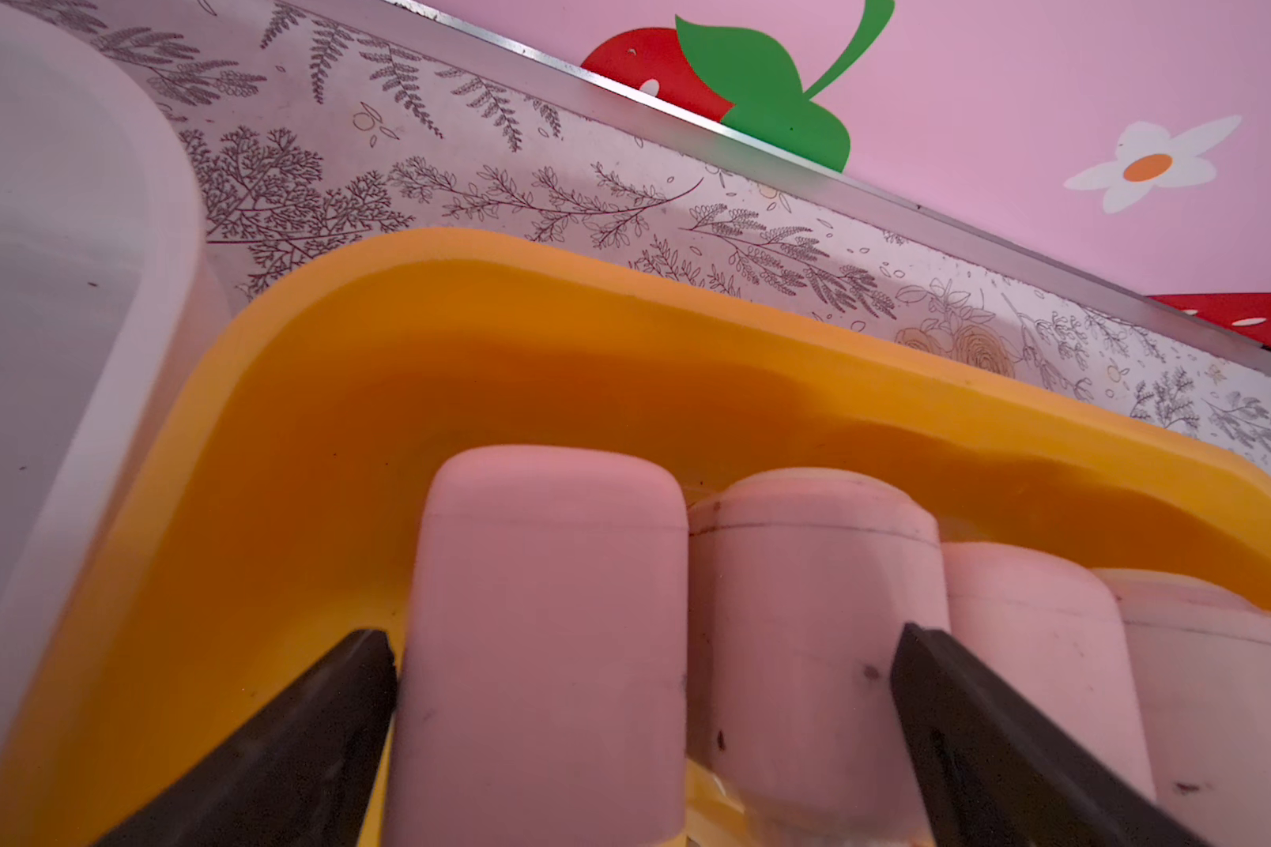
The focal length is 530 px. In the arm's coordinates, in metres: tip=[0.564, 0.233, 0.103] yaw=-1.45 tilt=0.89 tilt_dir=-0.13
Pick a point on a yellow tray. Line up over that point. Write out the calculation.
Yellow tray: at (465, 252)
Spot straight below the gripper: (565, 637)
Gap right in the image ≈ -0.041 m
Gap up in the image ≈ 0.080 m
Image right, in the arm's axes = (cos(yaw), sin(yaw)) = (cos(-1.45), sin(-1.45)) = (0.121, -0.993)
Image up, in the arm's axes = (-sin(yaw), cos(yaw)) = (0.993, 0.121)
Move = gap right × image right + gap up × image up = -0.041 × (0.121, -0.993) + 0.080 × (0.993, 0.121) = (0.074, 0.050) m
Target = tip + move = (0.564, 0.233) + (0.074, 0.050) = (0.638, 0.283) m
Distance to move = √(0.074² + 0.050²) = 0.089 m
Lined up to begin with (within 0.02 m)? 0.089 ≥ 0.02, so no
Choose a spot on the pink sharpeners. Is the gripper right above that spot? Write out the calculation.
Pink sharpeners: at (548, 596)
Spot straight below the gripper: (565, 637)
Gap right in the image ≈ -0.019 m
Gap up in the image ≈ 0.011 m
Image right, in the arm's axes = (cos(yaw), sin(yaw)) = (cos(-1.45), sin(-1.45)) = (0.121, -0.993)
Image up, in the arm's axes = (-sin(yaw), cos(yaw)) = (0.993, 0.121)
Move = gap right × image right + gap up × image up = -0.019 × (0.121, -0.993) + 0.011 × (0.993, 0.121) = (0.009, 0.020) m
Target = tip + move = (0.564, 0.233) + (0.009, 0.020) = (0.573, 0.253) m
Distance to move = √(0.009² + 0.020²) = 0.022 m
Lined up (within 0.02 m)? 0.022 ≥ 0.02, so no
